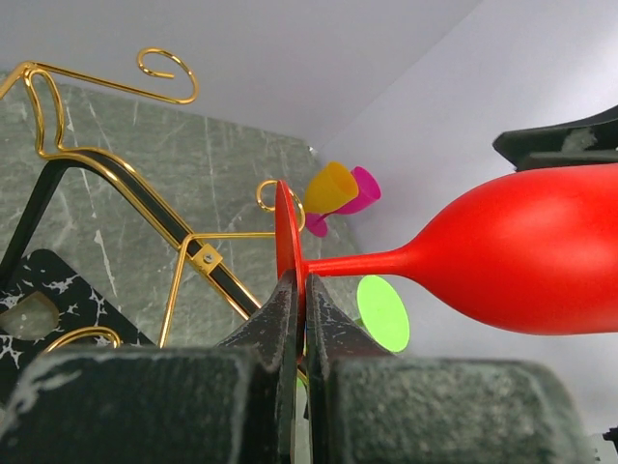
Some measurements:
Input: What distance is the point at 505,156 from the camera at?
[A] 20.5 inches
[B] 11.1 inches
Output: [B] 11.1 inches
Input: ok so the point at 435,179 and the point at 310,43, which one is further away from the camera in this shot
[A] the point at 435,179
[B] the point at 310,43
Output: [A] the point at 435,179
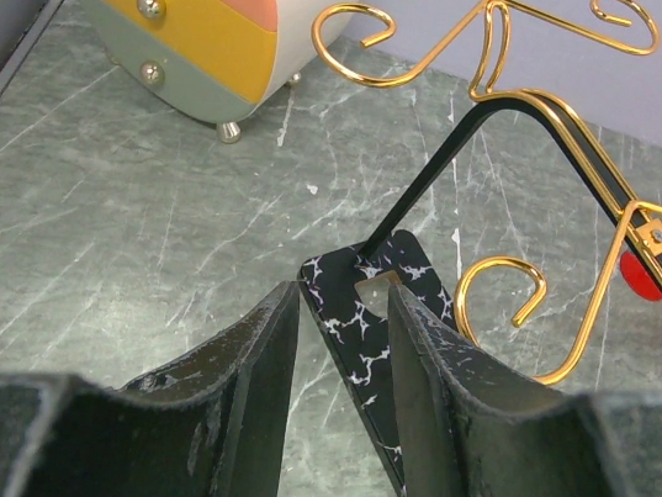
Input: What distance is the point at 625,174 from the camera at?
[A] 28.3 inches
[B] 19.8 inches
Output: [A] 28.3 inches
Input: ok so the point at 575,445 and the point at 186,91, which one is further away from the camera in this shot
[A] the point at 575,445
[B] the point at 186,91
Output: [B] the point at 186,91
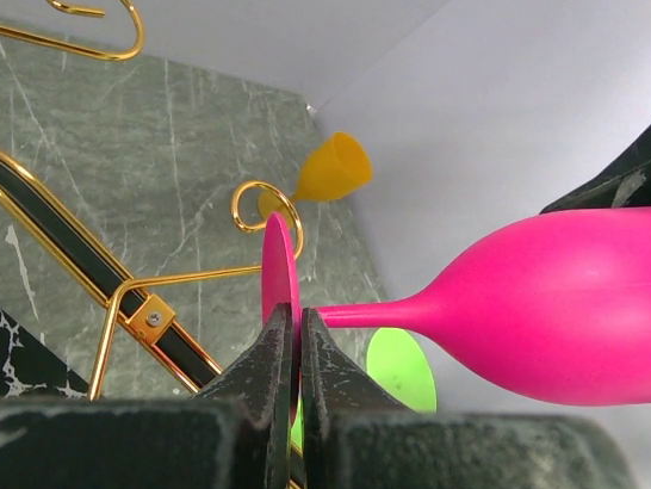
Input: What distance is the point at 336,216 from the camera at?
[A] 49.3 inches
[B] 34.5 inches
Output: [B] 34.5 inches
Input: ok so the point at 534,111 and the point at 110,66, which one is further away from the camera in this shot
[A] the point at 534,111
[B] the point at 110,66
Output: [A] the point at 534,111
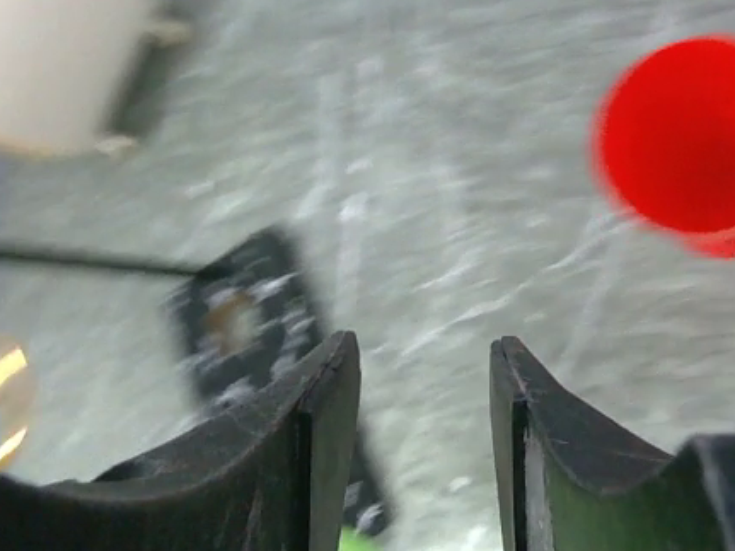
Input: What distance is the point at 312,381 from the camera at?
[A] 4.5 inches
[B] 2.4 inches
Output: [A] 4.5 inches
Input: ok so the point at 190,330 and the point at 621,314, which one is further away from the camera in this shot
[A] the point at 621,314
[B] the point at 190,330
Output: [B] the point at 190,330
